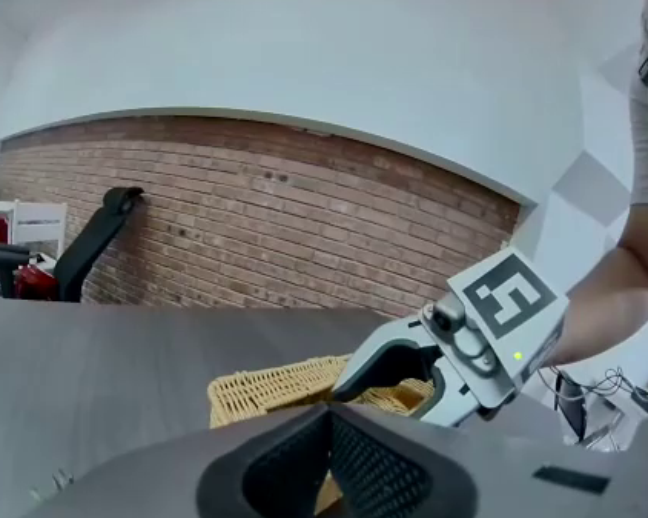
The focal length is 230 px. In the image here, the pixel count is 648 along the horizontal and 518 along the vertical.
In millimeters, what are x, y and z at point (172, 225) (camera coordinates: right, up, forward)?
(-791, 194, 1102)

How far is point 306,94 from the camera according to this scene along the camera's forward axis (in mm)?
835

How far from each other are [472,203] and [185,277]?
4.731ft

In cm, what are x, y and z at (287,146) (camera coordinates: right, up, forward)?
(-16.0, 50.6, 100.3)

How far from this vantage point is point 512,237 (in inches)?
35.64

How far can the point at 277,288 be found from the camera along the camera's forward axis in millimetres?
1064

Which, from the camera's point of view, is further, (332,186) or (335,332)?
(332,186)

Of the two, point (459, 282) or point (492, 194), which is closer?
point (459, 282)

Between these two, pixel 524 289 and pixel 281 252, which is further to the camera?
pixel 281 252

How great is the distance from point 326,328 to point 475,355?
52.4cm

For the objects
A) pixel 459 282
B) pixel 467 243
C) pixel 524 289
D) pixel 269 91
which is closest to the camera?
pixel 524 289

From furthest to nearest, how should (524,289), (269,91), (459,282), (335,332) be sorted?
(269,91), (335,332), (459,282), (524,289)

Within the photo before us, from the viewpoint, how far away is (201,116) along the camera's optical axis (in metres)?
1.027

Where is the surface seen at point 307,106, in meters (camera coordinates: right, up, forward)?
(-0.062, 0.596, 0.839)

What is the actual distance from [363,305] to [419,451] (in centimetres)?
98.7

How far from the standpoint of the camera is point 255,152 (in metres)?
1.021

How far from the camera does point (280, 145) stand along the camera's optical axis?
100.5 centimetres

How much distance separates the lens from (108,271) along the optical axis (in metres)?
1.189

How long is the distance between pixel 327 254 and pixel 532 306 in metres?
0.907

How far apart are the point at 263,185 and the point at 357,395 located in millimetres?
1000

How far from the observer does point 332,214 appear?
1.006m

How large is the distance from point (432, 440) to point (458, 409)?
109 millimetres

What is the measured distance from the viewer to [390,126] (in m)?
0.812
